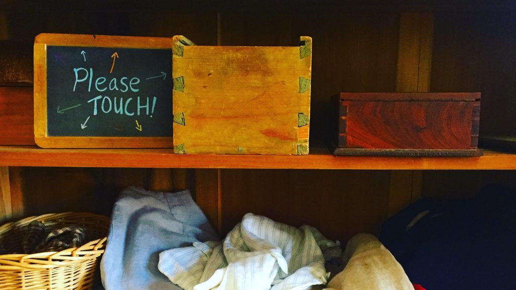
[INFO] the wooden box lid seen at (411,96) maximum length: 22.8 centimeters
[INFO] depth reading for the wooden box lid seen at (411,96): 74.7 centimeters
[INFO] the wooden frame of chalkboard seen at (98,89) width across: 25.3 centimeters
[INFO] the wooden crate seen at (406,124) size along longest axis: 23.6 centimeters
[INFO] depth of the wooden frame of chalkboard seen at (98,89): 83.8 centimeters
